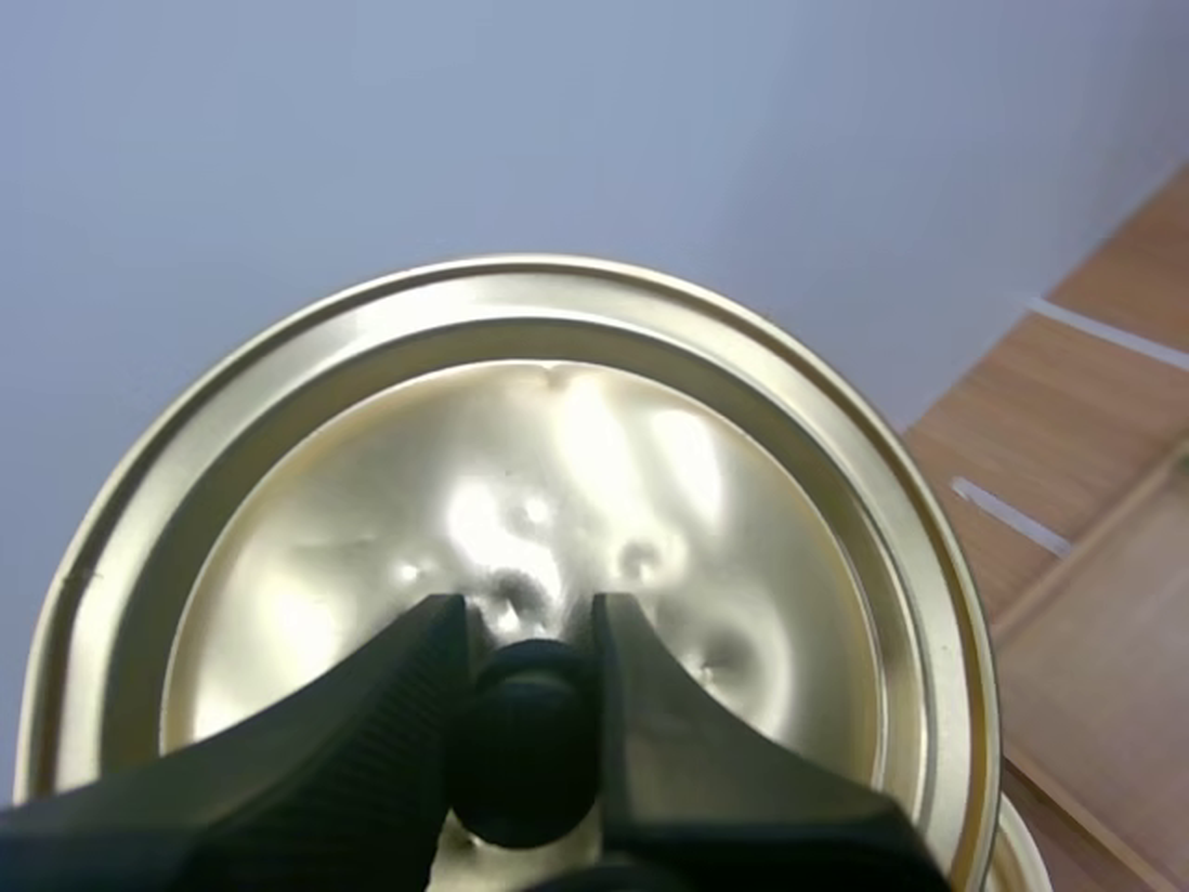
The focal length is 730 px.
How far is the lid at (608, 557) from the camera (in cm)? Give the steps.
Actual size ≈ 16.5 cm
Edges: (92, 509), (973, 592)
Size in pixels = √((973 − 92)² + (592 − 509)²) = 885 px
Distance = focal length × actual size ÷ size in pixels = 730 × 16.5 ÷ 885 = 13.6 cm
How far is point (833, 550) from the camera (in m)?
0.145
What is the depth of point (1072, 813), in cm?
36.3
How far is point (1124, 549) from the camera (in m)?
0.435
